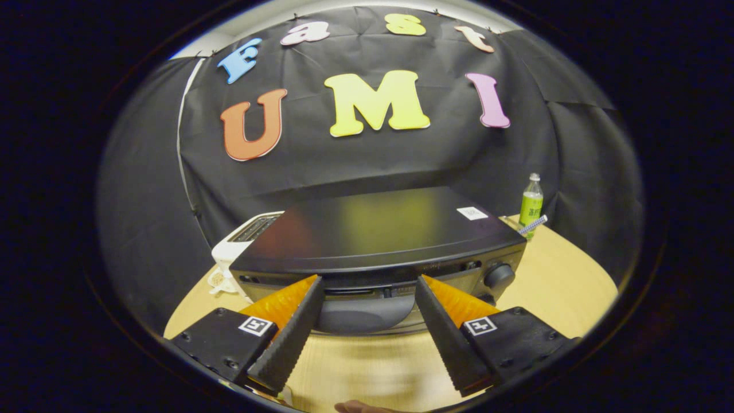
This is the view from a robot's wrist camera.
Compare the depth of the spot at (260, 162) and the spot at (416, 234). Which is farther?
The spot at (260, 162)
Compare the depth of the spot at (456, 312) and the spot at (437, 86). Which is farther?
The spot at (437, 86)
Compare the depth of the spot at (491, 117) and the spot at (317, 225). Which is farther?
The spot at (491, 117)
